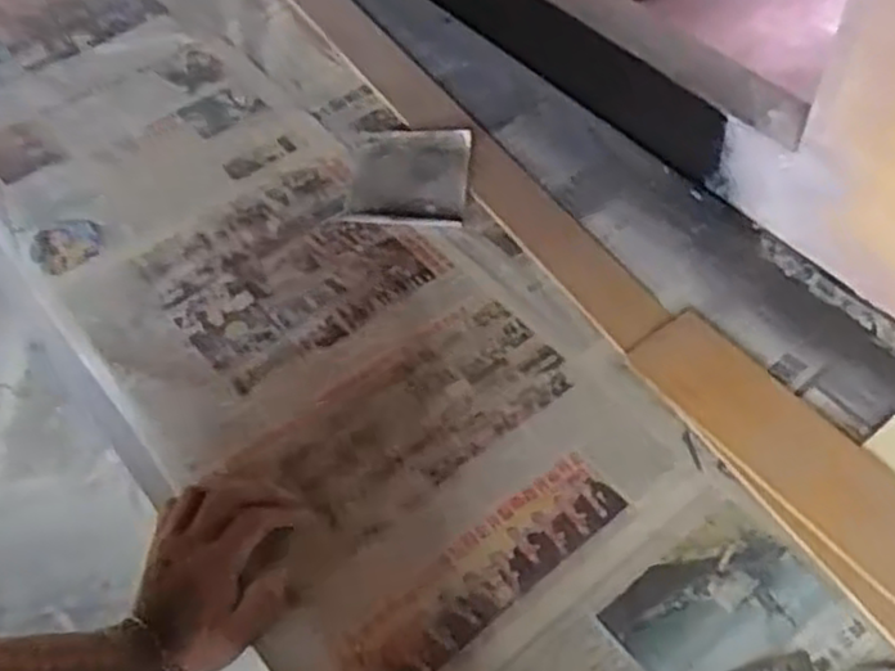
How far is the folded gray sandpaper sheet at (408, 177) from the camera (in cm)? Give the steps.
Endpoints: (350, 177), (470, 177)
Physical size ≈ 12.0 cm
Size in pixels = 470 − 350 = 120 px
Focal length ≈ 900 px
Depth = focal length × physical size ÷ size in pixels = 900 × 12.0 ÷ 120 = 90.0 cm
